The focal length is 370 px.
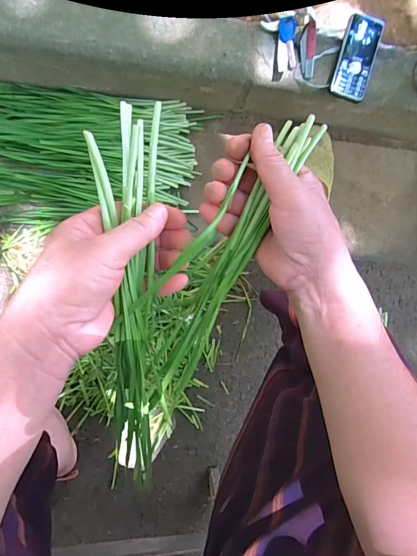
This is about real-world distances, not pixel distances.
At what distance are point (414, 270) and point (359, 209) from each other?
17.3 centimetres

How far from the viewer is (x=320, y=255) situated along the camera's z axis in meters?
0.269

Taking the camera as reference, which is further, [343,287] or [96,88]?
[96,88]

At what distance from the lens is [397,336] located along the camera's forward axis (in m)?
0.769

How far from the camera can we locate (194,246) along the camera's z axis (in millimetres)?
269

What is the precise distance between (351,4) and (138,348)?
731mm

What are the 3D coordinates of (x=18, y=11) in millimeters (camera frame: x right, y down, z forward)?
(-268, -375, 521)

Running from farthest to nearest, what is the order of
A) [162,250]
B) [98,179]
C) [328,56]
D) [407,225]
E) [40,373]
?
1. [407,225]
2. [328,56]
3. [162,250]
4. [98,179]
5. [40,373]

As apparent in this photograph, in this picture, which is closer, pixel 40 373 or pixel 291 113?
pixel 40 373

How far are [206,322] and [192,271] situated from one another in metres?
0.050

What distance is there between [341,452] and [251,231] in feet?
0.601

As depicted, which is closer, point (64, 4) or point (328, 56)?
point (64, 4)

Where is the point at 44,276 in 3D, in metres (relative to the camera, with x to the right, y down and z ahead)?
(-0.096, -0.001, 0.216)

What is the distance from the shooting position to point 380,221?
0.758 meters

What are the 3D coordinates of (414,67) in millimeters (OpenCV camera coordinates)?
(342, -351, 615)

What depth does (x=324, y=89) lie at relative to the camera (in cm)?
59.6

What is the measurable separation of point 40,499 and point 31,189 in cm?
49.2

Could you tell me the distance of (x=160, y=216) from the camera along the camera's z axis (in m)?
0.271

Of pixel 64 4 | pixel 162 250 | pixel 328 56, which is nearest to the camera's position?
pixel 162 250

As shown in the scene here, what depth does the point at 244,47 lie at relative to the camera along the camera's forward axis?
0.568 metres

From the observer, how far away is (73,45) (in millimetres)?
541

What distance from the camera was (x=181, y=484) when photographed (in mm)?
697

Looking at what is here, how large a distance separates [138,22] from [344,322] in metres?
0.533
